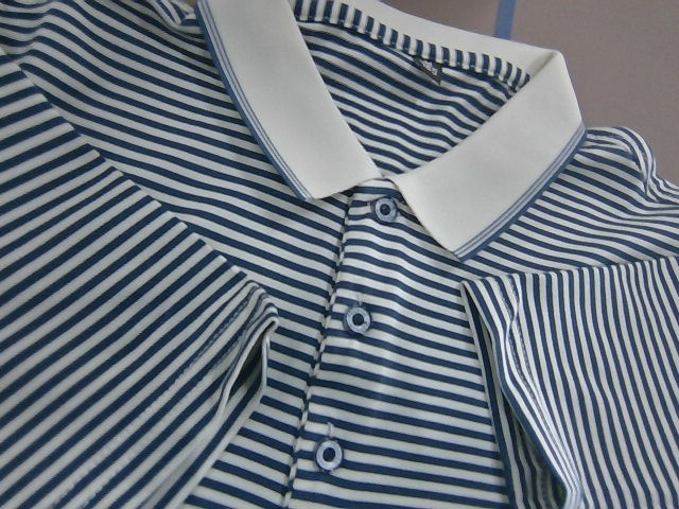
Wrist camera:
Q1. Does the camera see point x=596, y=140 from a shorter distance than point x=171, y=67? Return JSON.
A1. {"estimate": false}

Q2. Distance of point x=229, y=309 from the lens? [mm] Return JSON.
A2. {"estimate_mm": 177}

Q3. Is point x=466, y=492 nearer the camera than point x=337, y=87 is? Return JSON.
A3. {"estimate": true}

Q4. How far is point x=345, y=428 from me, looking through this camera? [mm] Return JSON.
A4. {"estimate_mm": 180}

